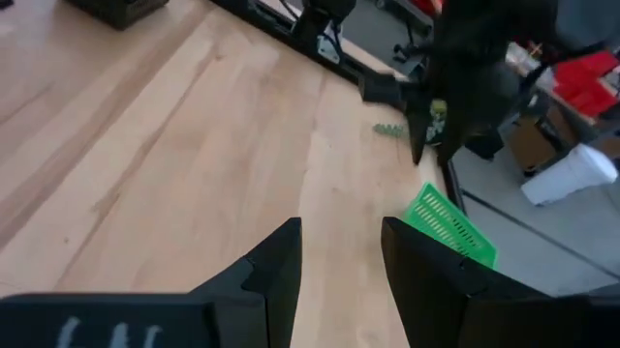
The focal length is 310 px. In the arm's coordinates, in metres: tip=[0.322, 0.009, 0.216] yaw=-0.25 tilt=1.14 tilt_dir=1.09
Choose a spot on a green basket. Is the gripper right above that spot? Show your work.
Green basket: at (433, 217)
Spot straight below the gripper: below the image
Offset right in the image ≈ 0.308 m
Offset up in the image ≈ 0.222 m
Image right, in the arm's axes = (cos(yaw), sin(yaw)) = (cos(-0.25), sin(-0.25)) = (0.969, -0.247)
Image up, in the arm's axes = (-sin(yaw), cos(yaw)) = (0.247, 0.969)
Move = offset right · image right + offset up · image up = 0.308 · (0.969, -0.247) + 0.222 · (0.247, 0.969) = (0.353, 0.139) m
New position = tip + move = (0.322, 0.009) + (0.353, 0.139) = (0.675, 0.148) m
Length of the move = √(0.353² + 0.139²) = 0.379 m
Lined up (within 0.02 m)? 0.379 ≥ 0.02, so no
